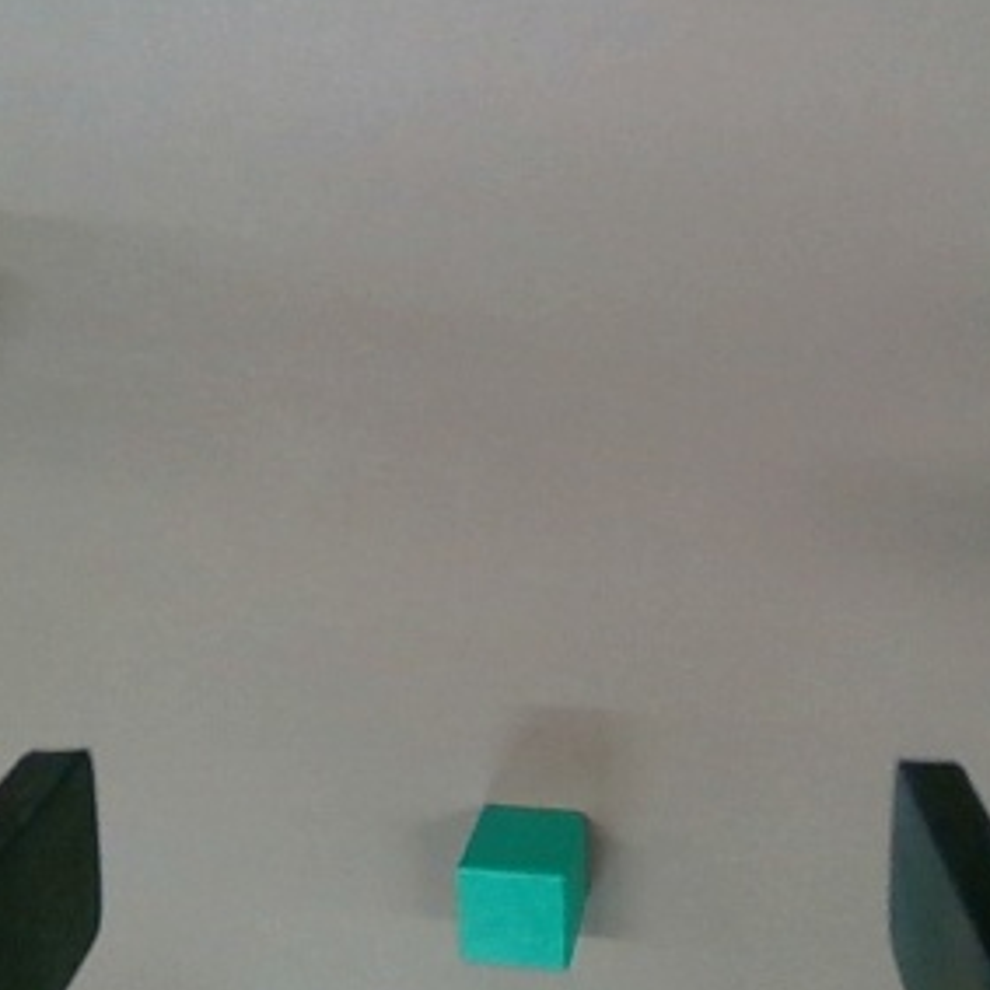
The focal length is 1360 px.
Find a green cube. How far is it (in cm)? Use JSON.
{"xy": [526, 869], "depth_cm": 59.2}
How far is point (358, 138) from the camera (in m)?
0.580
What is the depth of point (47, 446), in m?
0.635
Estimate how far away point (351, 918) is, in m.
0.666
